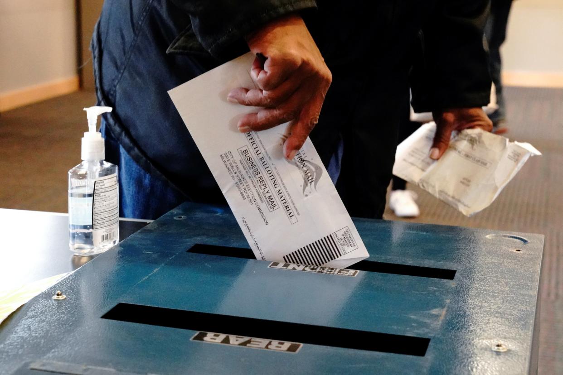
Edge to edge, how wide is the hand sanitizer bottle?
about 0.2 feet
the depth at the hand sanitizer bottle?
about 4.2 feet
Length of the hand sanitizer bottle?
about 0.6 feet
